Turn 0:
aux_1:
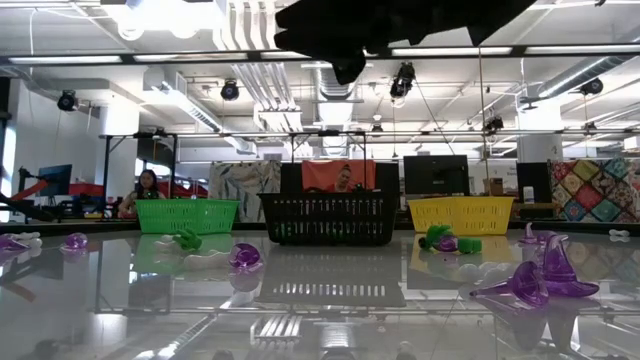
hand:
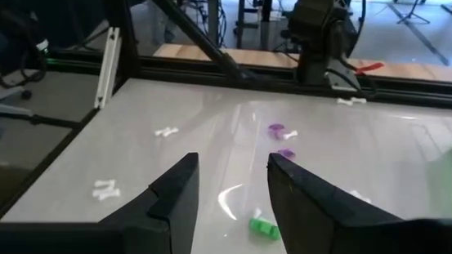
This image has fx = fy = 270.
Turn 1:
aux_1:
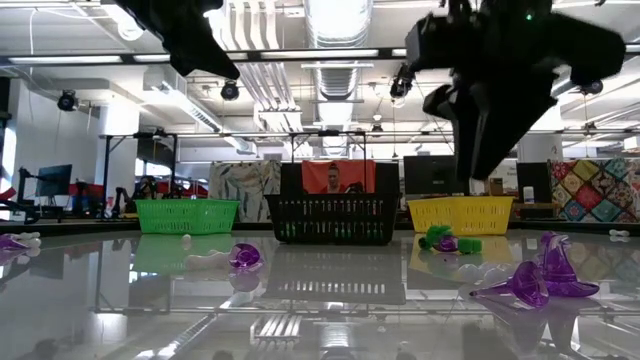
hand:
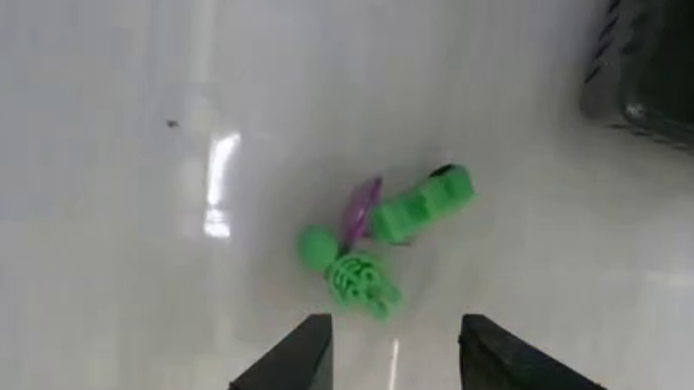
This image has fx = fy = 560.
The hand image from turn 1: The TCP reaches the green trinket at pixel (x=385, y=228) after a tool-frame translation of 0 cm left, 1 cm up and 5 cm forward.
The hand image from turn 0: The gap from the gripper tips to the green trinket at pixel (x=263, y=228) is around 19 cm.
